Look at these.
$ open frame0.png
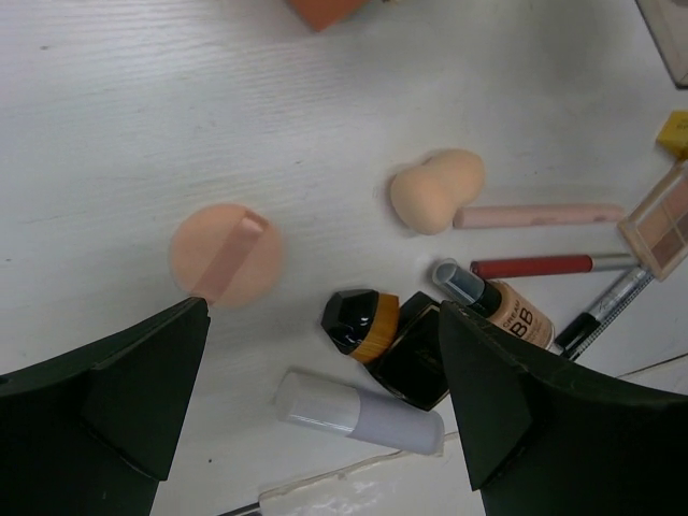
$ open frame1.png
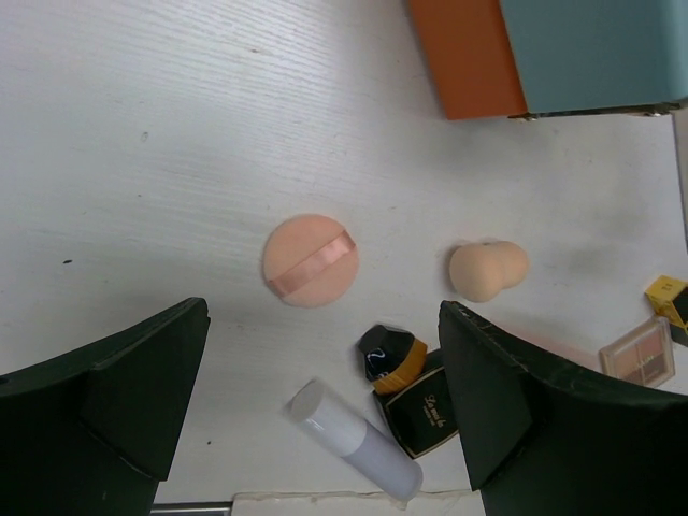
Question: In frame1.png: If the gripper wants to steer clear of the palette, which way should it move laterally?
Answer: Left

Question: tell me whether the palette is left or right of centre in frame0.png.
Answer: Right

